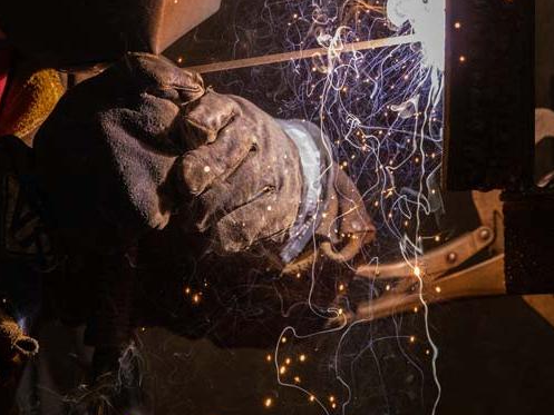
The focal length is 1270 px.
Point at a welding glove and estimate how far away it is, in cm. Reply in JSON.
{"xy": [166, 159], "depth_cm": 78.9}
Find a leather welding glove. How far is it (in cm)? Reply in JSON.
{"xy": [114, 151], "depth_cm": 76.8}
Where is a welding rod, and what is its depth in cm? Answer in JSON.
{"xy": [305, 55], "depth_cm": 99.9}
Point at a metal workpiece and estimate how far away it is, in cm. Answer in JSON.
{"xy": [491, 13], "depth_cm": 82.1}
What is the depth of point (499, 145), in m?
0.835
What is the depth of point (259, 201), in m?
0.847
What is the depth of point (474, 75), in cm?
82.7
